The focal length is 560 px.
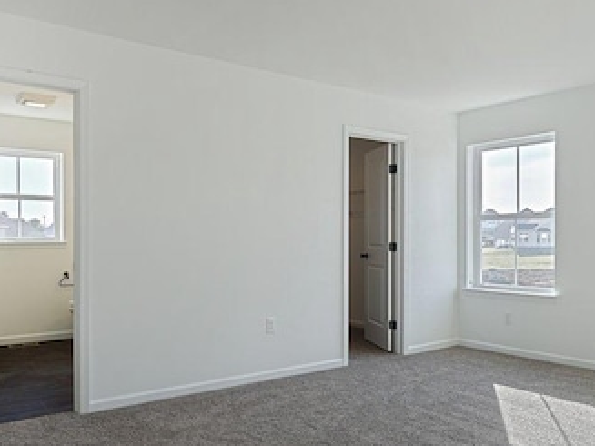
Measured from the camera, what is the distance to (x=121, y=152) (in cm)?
381

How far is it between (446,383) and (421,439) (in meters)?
1.34

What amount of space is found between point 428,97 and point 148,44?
2.73m

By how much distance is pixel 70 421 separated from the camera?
3.43 metres

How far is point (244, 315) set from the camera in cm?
439

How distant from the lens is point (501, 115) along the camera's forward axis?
5713 millimetres

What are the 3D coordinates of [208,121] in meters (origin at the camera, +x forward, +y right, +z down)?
(4.25, -0.68, -0.76)

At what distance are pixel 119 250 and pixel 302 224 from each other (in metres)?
1.61

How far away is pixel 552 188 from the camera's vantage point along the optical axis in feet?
17.6

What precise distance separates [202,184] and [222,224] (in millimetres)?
344

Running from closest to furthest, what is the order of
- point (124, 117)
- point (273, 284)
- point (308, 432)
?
point (308, 432) → point (124, 117) → point (273, 284)

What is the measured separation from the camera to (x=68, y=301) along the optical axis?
6494 mm

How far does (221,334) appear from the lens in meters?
4.24

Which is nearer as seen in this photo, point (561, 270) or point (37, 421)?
point (37, 421)

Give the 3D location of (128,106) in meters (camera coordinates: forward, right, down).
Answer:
(3.87, -1.17, -0.79)

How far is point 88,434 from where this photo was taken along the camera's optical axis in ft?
10.5

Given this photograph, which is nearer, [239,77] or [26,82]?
[26,82]

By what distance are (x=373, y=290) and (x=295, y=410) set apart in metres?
2.71

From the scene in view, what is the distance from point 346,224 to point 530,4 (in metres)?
2.33

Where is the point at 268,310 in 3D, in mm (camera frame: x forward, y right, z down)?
(4528, -241, 719)

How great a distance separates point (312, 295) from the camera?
15.8 ft

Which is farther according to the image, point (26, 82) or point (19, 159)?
point (19, 159)

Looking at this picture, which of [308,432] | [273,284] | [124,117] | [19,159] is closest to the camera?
[308,432]
